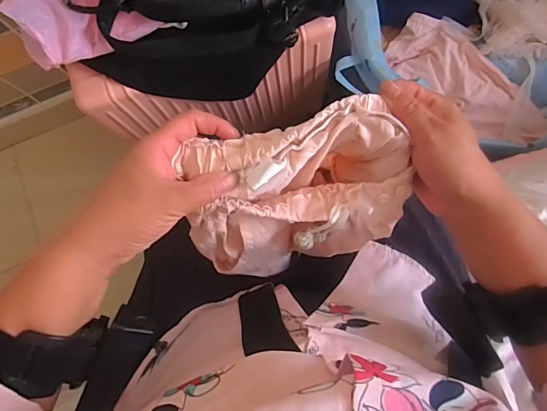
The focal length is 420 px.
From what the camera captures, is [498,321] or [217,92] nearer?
[498,321]

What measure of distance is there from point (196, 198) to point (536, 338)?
0.789 feet

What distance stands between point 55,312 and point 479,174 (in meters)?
0.287

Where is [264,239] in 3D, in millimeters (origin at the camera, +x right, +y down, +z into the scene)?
(-7, 26, 361)

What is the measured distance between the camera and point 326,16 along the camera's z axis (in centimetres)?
59.8

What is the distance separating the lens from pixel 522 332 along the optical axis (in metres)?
0.281

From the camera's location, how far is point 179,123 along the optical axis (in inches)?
11.69

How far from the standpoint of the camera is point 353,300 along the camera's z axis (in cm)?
37.5

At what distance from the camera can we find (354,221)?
33.5cm

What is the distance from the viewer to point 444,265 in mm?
426

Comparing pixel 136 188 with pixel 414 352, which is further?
pixel 414 352

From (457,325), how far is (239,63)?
0.476 metres

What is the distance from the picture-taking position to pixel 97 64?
23.61 inches

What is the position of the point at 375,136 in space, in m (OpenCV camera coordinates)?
(0.072, -0.049, 0.290)

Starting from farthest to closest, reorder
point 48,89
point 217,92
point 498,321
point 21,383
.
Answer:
point 48,89, point 217,92, point 498,321, point 21,383

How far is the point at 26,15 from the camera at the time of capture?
1.710 ft

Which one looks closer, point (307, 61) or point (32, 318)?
point (32, 318)

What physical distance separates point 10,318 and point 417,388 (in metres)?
0.234

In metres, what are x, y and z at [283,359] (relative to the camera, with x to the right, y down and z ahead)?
(0.007, 0.090, 0.267)

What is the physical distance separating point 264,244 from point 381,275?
0.412 feet

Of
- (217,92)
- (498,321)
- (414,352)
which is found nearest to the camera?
(498,321)

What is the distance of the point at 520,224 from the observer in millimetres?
277

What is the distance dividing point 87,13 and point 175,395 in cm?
49.8
